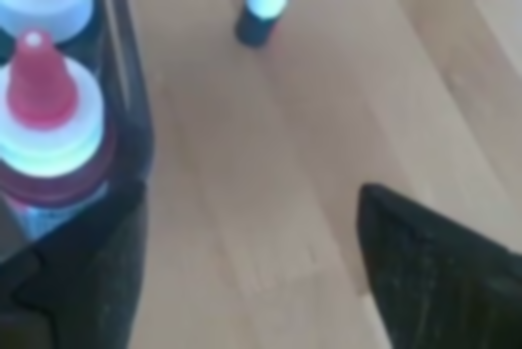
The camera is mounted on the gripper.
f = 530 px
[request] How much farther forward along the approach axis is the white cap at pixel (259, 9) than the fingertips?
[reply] 14.9 cm
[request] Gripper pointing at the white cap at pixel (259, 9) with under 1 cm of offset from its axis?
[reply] no
